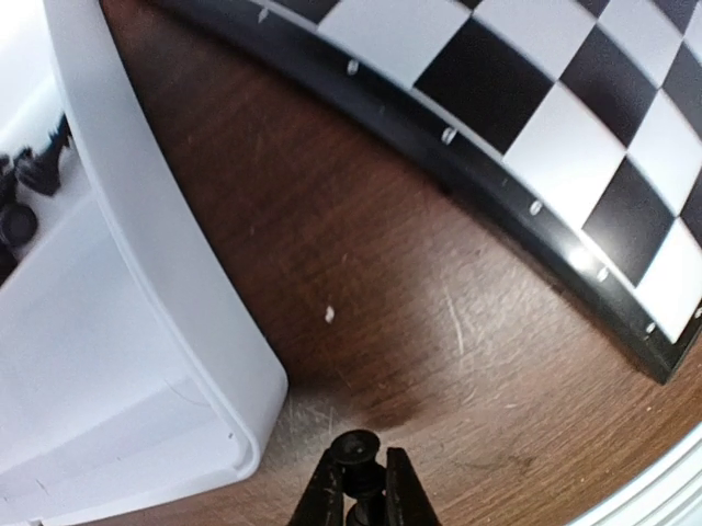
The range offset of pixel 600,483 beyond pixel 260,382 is 3.2 centimetres.
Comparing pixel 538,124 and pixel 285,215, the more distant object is pixel 285,215.
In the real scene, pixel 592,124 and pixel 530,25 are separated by 3.5 centimetres, point to point.
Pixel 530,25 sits 8.5 centimetres from the camera.
